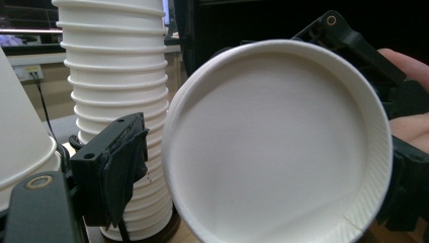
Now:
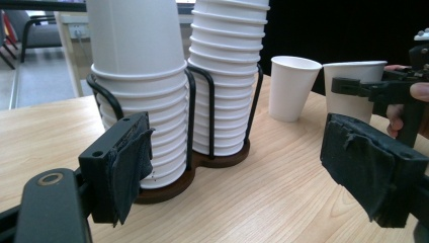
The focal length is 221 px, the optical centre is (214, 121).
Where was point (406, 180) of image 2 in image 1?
on the gripper
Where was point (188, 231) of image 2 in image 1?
out of view
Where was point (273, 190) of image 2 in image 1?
out of view
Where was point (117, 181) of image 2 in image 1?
on the gripper
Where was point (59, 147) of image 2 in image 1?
out of view
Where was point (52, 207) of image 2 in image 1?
on the gripper
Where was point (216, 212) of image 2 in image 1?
out of view
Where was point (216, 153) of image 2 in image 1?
[132, 238]
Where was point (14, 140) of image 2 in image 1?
out of view
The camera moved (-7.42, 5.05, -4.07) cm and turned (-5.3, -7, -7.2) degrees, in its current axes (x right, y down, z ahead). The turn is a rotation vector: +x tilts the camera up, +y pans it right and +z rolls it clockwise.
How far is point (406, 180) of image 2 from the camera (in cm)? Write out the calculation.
Same point in image 1: it moves with the camera, so can't triangulate
Estimated depth ≈ 6.2 cm
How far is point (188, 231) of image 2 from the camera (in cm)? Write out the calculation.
Same point in image 1: out of view, so can't triangulate
Estimated depth ≈ 21.3 cm
